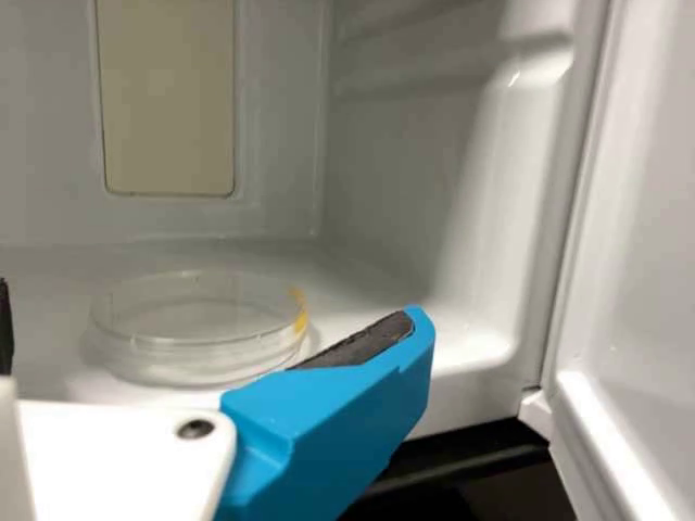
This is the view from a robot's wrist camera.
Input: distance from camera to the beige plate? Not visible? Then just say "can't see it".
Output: 0.392 metres.
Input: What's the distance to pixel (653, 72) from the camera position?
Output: 0.169 metres.
